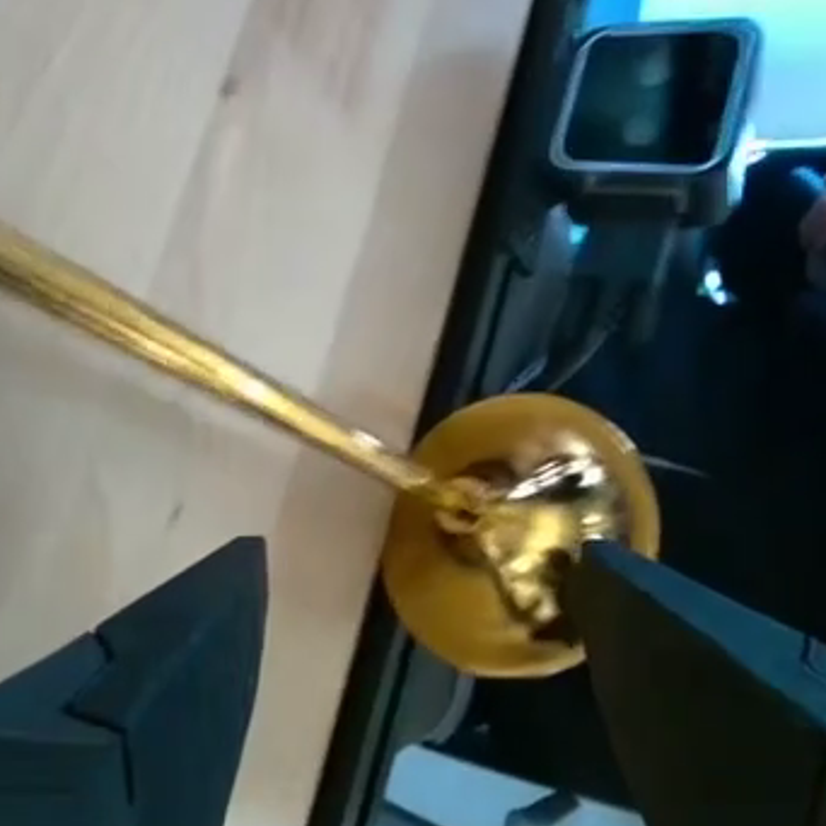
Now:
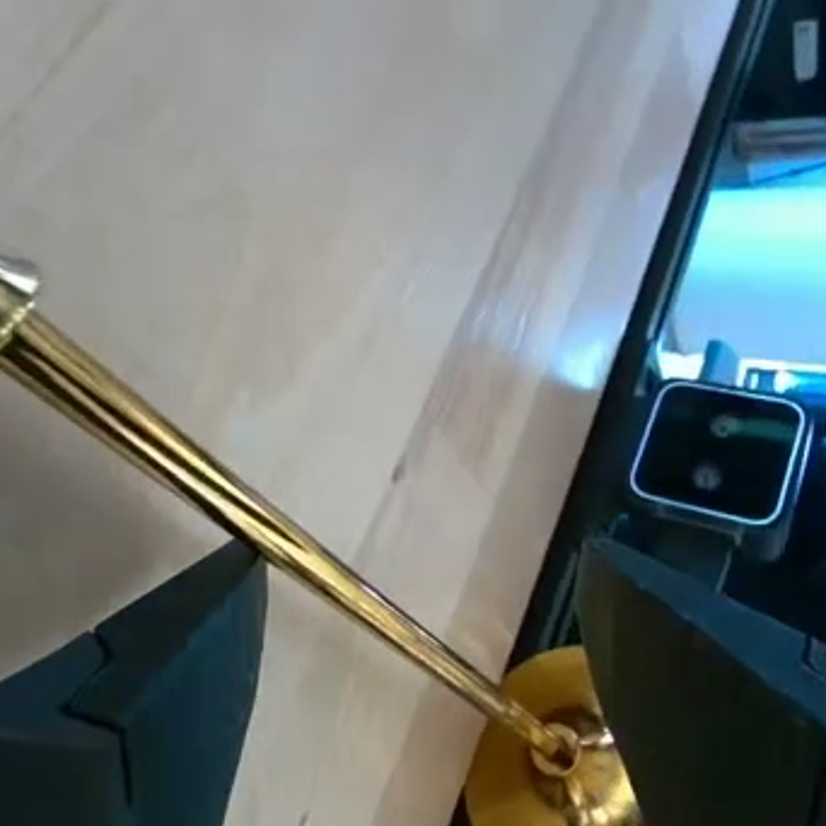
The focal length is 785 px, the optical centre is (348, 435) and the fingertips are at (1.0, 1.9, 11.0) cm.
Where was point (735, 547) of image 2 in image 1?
[677, 214]
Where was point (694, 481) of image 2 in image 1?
[625, 139]
